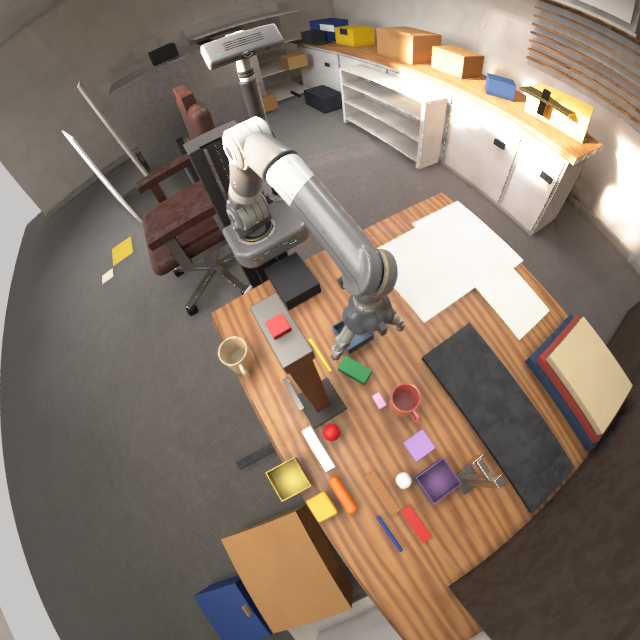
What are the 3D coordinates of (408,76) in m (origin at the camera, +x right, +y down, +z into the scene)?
(0.815, -2.241, 2.117)

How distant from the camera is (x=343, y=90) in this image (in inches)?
104.19

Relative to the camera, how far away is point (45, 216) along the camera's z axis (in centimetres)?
325.8

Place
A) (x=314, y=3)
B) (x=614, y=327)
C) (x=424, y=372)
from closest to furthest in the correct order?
(x=424, y=372) < (x=614, y=327) < (x=314, y=3)

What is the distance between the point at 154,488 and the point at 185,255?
1430 millimetres

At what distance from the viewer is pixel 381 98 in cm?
230.1

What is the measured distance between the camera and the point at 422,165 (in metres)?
2.466

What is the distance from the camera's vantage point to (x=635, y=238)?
166.6 cm

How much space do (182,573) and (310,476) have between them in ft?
4.504

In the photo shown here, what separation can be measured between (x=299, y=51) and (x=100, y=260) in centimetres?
379.0

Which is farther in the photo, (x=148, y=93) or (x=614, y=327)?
(x=148, y=93)

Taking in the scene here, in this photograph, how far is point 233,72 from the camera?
272.5 cm

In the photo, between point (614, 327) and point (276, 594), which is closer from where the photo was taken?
point (276, 594)

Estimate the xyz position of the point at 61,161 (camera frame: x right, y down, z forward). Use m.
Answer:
(-3.764, -2.308, 2.905)

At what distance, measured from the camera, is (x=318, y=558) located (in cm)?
105.0

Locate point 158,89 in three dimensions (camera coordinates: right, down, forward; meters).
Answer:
(-1.821, -2.599, 2.428)

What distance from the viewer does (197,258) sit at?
1805 mm

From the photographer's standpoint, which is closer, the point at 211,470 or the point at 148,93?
the point at 211,470

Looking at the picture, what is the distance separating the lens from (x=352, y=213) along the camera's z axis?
2.321 m

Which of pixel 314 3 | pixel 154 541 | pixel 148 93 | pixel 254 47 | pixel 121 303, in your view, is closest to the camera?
pixel 254 47

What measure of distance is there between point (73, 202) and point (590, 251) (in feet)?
20.856

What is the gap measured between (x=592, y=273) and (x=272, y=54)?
492.1 centimetres

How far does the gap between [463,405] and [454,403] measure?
0.111ft
